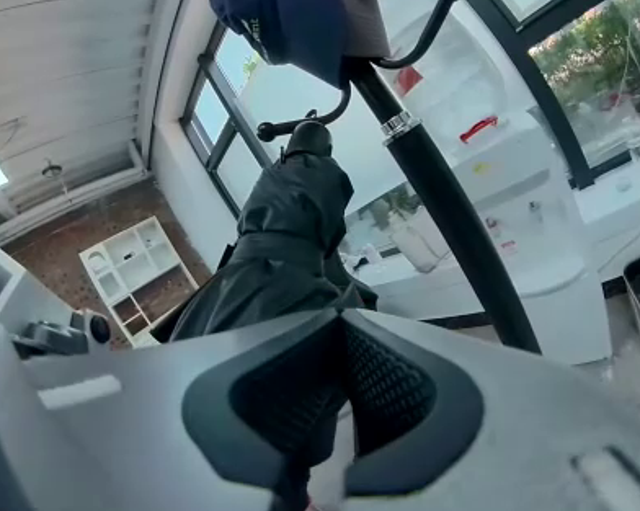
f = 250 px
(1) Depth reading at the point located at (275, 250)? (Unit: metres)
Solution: about 0.14 m
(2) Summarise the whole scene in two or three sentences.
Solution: A gripper with dark textured pads faces a black coat rack holding a dark garment and a navy cap, in a bright room seen at a tilt. Behind it are large dark-framed windows and white surfaces, with a white shelving unit against a brown wall on the left.
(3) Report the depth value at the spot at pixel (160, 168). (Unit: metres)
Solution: about 2.67 m
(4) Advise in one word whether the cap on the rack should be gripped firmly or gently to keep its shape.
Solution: Gently
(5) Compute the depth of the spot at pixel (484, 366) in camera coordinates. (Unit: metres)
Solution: about 0.06 m
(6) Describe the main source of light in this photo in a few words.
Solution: Daylight through the windows
